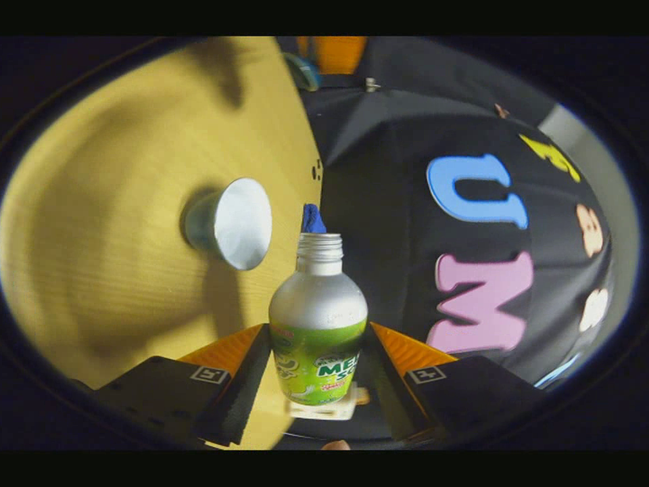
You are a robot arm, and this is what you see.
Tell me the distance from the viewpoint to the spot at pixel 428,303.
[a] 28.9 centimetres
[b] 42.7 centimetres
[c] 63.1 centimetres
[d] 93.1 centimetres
[b] 42.7 centimetres
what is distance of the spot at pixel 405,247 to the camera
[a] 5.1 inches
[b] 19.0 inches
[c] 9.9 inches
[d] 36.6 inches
[b] 19.0 inches
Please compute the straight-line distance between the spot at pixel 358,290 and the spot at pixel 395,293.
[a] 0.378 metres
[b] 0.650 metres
[a] 0.378 metres
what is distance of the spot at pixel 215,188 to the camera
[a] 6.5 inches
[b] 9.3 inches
[a] 6.5 inches
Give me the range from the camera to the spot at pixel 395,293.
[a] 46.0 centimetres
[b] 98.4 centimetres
[a] 46.0 centimetres
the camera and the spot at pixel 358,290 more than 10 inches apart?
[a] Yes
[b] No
[b] No
